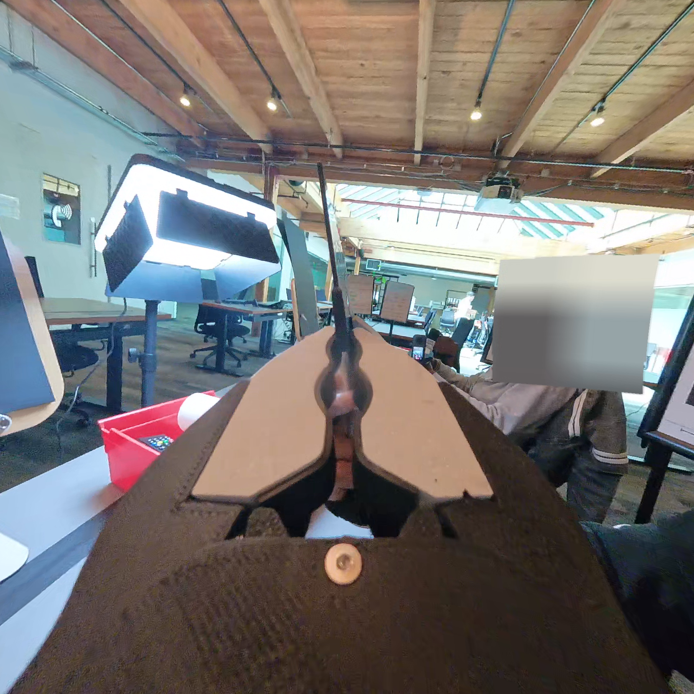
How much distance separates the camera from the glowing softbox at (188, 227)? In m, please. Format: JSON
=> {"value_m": 0.41}
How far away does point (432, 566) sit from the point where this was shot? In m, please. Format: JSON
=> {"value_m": 0.05}
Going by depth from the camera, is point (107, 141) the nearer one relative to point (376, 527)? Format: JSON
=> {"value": false}
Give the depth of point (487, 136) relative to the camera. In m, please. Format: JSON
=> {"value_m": 4.23}
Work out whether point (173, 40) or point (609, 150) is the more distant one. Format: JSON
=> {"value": "point (609, 150)"}
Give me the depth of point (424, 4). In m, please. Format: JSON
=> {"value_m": 2.30}
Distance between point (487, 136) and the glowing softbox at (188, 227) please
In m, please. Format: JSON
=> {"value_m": 5.11}
